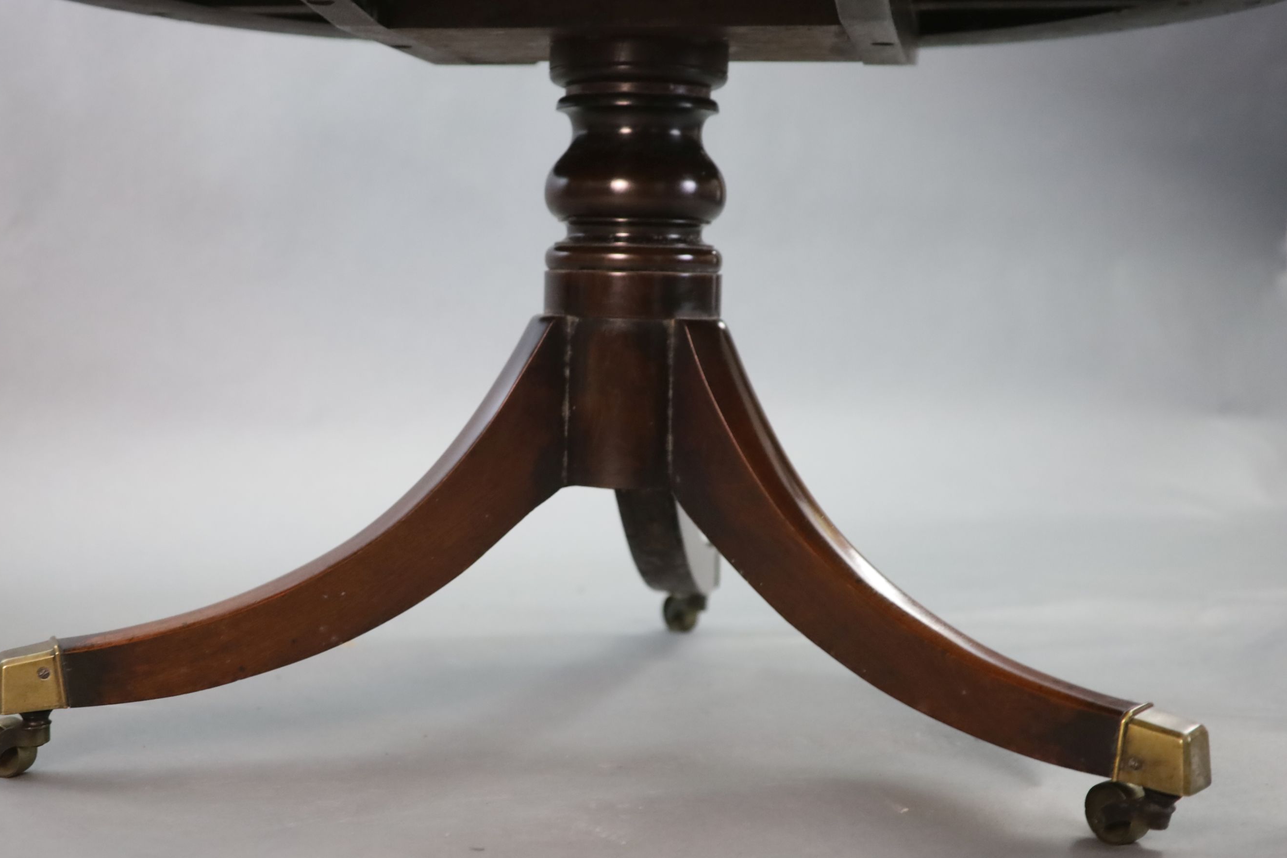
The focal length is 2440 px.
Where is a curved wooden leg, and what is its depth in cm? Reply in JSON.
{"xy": [362, 562], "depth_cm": 214.6}
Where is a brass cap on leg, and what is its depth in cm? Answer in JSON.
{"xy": [1163, 753], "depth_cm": 193.6}
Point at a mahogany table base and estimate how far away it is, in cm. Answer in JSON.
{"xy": [660, 458], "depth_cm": 218.7}
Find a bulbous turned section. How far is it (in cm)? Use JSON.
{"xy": [638, 155], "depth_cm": 220.0}
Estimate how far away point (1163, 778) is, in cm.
194.1
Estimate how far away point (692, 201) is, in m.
2.20
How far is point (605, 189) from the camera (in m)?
2.19
